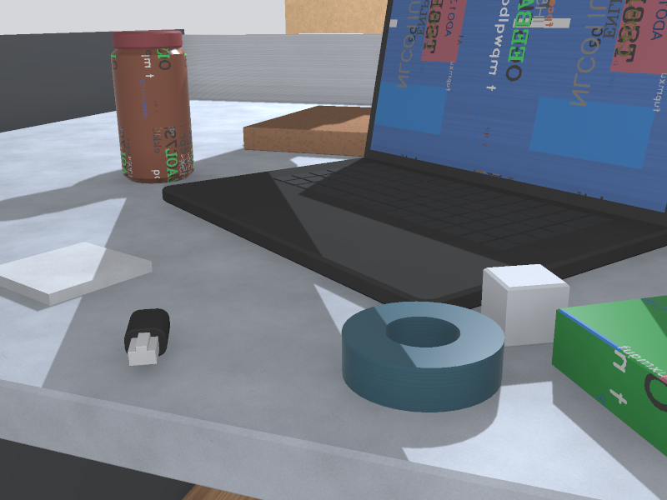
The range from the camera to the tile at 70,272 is 0.421 meters.
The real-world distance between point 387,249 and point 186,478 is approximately 0.199 meters.
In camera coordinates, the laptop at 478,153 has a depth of 0.611 meters.
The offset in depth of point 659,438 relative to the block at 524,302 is -0.076 meters.
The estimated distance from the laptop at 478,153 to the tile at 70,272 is 0.346 meters.
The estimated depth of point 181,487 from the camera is 1.565 meters.
